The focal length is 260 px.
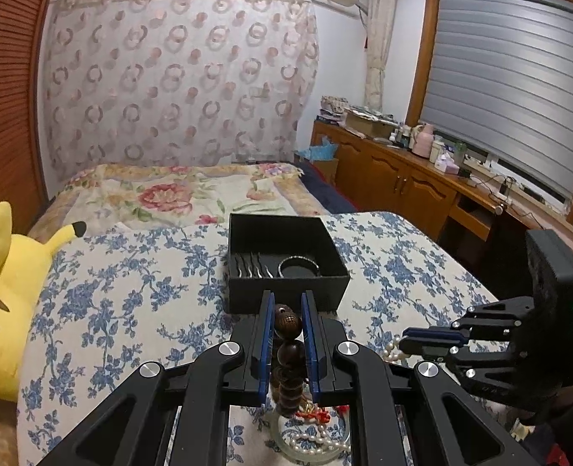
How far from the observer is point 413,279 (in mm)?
373

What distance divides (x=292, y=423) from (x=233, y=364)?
6.33 inches

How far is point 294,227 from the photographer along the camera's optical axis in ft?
1.206

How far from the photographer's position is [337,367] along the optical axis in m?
0.075

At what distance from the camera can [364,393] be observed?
0.192 ft

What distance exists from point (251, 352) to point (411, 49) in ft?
7.921

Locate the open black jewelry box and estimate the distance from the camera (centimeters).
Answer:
(287, 257), 37.4 centimeters

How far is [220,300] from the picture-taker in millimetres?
287

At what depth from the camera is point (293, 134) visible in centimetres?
219.6

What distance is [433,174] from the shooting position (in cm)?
130.3

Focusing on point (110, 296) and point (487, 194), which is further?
point (487, 194)

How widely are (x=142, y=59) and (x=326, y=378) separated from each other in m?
2.170

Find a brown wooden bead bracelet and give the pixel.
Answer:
[289, 358]

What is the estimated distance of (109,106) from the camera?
145.5cm

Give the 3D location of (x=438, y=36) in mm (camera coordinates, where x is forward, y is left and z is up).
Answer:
(1364, -1225, 1591)

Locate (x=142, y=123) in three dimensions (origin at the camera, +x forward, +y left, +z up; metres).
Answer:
(1.664, 1.122, 0.849)

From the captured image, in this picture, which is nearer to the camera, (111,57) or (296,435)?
(296,435)

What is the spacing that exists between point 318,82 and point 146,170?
5.572 feet

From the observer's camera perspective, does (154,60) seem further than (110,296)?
Yes

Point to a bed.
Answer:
(171,196)
